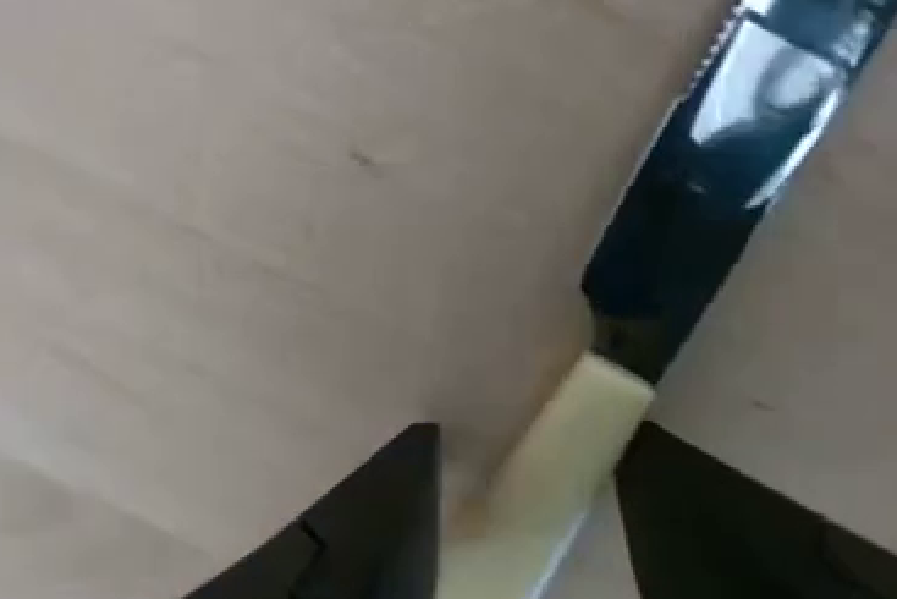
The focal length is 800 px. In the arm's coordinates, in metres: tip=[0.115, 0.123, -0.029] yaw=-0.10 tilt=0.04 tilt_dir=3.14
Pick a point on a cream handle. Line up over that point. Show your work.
Cream handle: at (514, 529)
Where the gripper would land: (528, 454)
Error right in the picture: about -0.003 m
Error up in the picture: about -0.003 m
Picture right, in the arm's axes = (cos(yaw), sin(yaw)) = (cos(-0.10), sin(-0.10)) = (0.995, -0.100)
Picture up, in the arm's axes = (-sin(yaw), cos(yaw)) = (0.100, 0.995)
Move = error right * picture right + error up * picture up = -0.003 * (0.995, -0.100) + (-0.003) * (0.100, 0.995) = (-0.003, -0.003) m
New position = tip + move = (0.115, 0.123) + (-0.003, -0.003) = (0.112, 0.120) m
Distance to move = sqrt((-0.003)^2 + (-0.003)^2) = 0.004 m
Already lined up (within 0.02 m)? 0.004 < 0.02, so yes
